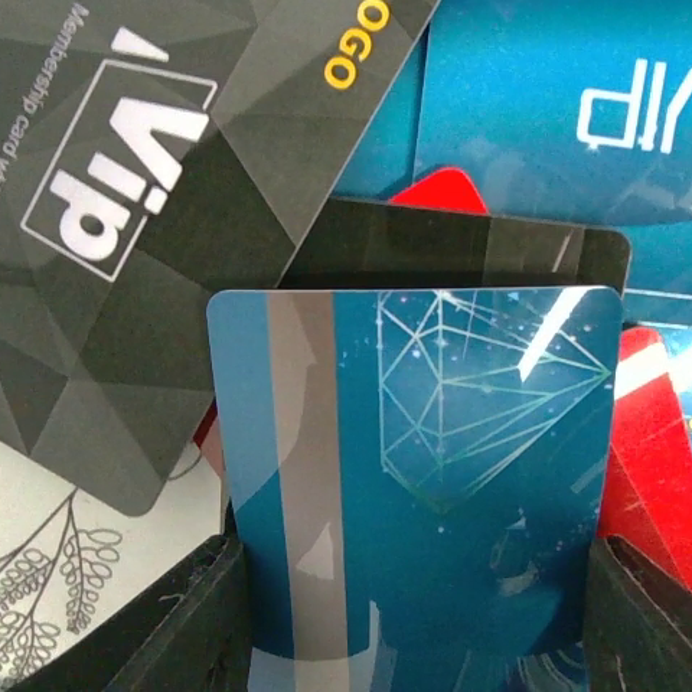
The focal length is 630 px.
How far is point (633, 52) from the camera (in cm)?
8.3
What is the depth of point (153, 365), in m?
0.09
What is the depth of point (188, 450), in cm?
9.4
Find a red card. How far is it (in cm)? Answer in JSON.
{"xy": [653, 453], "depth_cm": 9.3}
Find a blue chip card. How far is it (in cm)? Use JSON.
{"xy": [415, 402], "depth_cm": 8.0}
